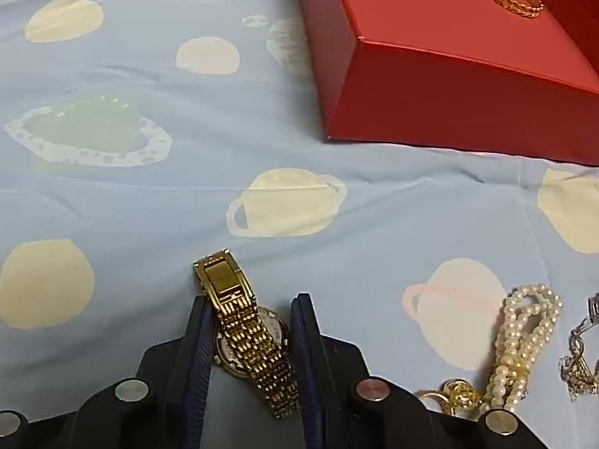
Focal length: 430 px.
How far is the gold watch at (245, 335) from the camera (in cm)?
12.0
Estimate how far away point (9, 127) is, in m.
0.155
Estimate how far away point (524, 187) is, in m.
0.163
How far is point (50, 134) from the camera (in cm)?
15.5
